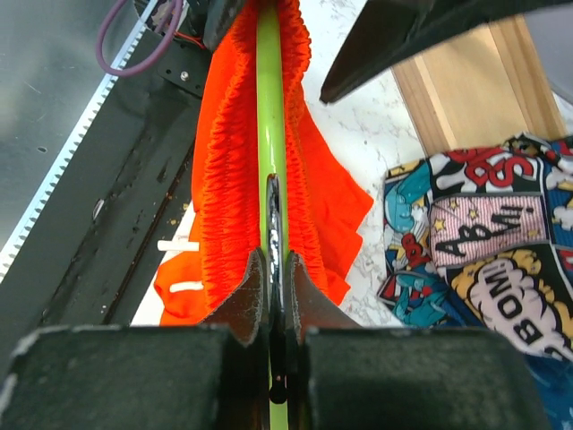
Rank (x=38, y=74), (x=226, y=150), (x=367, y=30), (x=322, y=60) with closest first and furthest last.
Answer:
(x=367, y=30)
(x=226, y=150)
(x=38, y=74)
(x=322, y=60)

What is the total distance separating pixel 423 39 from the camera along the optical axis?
0.14 metres

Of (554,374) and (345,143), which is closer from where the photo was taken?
(554,374)

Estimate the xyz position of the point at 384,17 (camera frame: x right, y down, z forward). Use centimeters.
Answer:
(4.6, -9.1, 15.9)

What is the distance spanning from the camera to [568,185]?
0.43 m

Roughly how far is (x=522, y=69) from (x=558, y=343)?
47.4 centimetres

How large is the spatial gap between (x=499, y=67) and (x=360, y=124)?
297mm

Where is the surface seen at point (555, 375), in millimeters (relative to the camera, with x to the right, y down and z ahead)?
(273, 161, 350)

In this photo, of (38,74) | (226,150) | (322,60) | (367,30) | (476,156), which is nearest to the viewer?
(367,30)

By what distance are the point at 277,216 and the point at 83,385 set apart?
0.364 ft

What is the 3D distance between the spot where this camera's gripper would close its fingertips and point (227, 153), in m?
0.08

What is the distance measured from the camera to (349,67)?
17.4 cm

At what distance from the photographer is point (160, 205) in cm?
43.0

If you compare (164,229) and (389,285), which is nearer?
(164,229)

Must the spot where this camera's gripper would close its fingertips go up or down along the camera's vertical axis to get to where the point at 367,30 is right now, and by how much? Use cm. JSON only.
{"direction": "up", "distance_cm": 11.0}

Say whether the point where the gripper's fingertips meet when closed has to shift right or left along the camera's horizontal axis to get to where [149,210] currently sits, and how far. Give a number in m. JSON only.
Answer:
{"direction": "left", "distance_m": 0.163}

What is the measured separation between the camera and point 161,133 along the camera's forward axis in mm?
434

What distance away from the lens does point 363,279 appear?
49.4 cm

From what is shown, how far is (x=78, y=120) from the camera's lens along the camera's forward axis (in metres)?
0.41

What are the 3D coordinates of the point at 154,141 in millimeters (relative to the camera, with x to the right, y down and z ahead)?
(-161, -91, 431)

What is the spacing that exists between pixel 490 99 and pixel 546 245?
1.033ft

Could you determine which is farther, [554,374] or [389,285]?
[389,285]

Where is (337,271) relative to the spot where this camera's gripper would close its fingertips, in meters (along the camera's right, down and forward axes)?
(0.072, 0.054, 0.320)

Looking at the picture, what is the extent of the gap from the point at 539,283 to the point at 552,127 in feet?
1.23

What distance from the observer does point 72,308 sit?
15.33 inches

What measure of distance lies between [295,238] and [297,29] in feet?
0.35

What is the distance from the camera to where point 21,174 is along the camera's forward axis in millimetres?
386
